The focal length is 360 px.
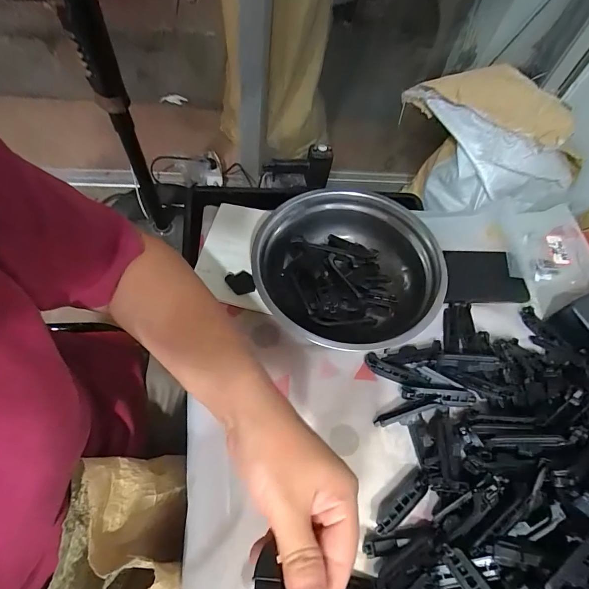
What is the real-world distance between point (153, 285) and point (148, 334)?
0.04m

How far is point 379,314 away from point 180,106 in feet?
4.79

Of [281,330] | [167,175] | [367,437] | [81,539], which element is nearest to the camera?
[81,539]

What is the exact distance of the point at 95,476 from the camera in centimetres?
27.0

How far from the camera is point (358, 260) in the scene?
0.45 m

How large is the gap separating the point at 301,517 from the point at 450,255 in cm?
40.8

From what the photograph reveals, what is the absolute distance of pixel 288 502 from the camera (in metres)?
0.17

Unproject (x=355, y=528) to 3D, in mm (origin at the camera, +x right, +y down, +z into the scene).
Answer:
(33, 126, 177)

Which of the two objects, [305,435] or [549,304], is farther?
[549,304]

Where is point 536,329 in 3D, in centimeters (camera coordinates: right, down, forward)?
(29.9, 4.7, 44.1)

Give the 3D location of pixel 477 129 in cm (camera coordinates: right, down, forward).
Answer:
(46.2, -40.9, 96.5)

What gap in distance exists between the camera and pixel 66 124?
814mm

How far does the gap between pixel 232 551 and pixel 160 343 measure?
19.4cm

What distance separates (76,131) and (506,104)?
1.03 m

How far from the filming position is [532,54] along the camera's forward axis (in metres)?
1.14

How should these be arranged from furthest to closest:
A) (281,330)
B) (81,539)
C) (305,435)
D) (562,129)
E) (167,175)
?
(167,175), (562,129), (281,330), (81,539), (305,435)

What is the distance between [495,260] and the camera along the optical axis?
0.49 meters

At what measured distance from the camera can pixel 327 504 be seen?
179 mm

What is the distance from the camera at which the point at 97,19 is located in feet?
2.13

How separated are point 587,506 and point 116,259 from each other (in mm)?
430

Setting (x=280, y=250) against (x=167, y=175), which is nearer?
(x=280, y=250)

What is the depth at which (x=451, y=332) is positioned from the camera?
1.424 ft

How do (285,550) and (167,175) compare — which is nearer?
(285,550)
